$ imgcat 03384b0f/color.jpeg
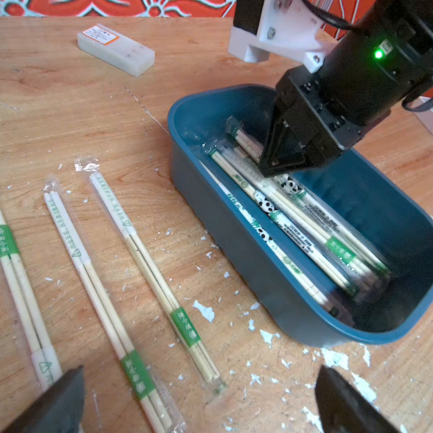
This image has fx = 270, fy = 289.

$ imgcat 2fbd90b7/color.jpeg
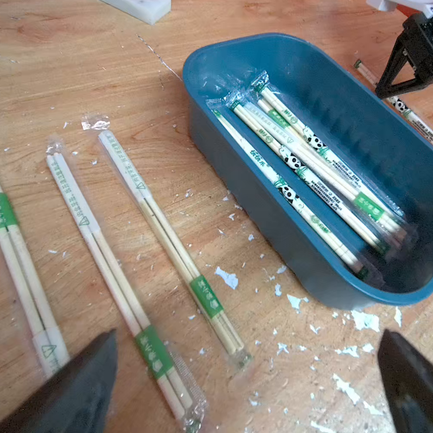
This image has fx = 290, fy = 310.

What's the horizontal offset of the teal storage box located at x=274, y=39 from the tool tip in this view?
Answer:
0.031 meters to the right
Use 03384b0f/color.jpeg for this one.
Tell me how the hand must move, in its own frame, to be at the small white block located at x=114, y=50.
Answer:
0.112 meters to the left / 0.127 meters up / 0.365 meters forward
